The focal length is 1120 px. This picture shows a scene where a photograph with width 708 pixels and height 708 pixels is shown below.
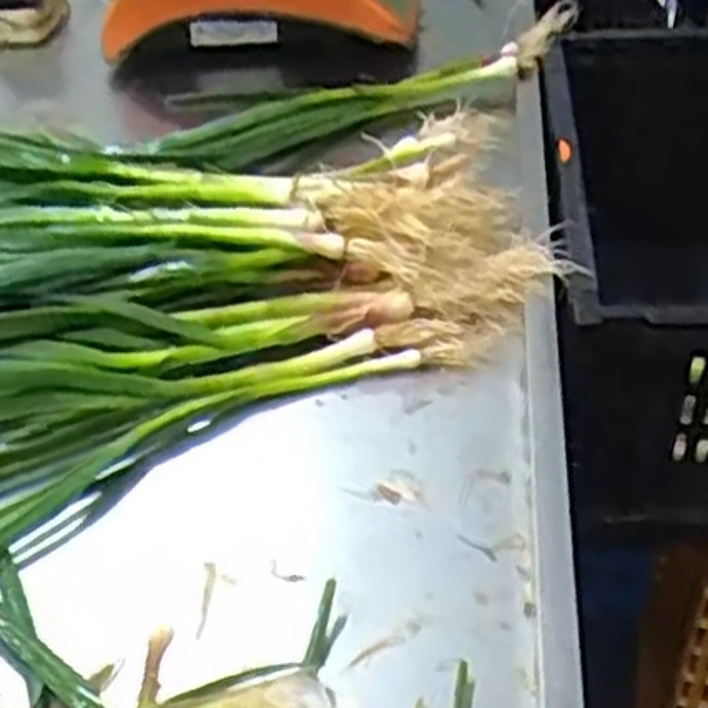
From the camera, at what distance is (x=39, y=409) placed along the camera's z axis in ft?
2.178

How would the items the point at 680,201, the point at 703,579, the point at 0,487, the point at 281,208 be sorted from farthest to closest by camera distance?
the point at 680,201 > the point at 703,579 > the point at 281,208 > the point at 0,487

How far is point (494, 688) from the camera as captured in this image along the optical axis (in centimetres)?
53.7

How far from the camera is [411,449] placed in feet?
2.187

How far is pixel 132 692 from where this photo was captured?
21.24 inches

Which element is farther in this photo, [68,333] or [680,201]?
[680,201]

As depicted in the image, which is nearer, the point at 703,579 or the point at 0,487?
the point at 0,487

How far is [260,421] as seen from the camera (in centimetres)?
68.5

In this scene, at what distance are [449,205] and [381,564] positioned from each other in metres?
0.270

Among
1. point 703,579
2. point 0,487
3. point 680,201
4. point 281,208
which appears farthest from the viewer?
point 680,201

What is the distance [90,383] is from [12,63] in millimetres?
565

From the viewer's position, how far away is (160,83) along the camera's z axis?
3.428 feet

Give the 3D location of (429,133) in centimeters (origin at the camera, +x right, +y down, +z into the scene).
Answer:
(5.4, -15.8, 81.9)

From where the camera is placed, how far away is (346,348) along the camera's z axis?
70.7cm

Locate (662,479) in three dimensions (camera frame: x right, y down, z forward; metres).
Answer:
(0.221, 0.091, 0.822)

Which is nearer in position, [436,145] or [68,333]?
[68,333]

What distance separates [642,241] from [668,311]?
0.517m

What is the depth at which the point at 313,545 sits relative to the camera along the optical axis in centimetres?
60.5

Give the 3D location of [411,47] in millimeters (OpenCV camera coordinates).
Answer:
(50, -269, 999)

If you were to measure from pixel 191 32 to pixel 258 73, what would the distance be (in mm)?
71

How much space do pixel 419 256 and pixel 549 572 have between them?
0.237 metres

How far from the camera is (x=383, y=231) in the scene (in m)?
0.724

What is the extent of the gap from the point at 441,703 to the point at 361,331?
25.7cm
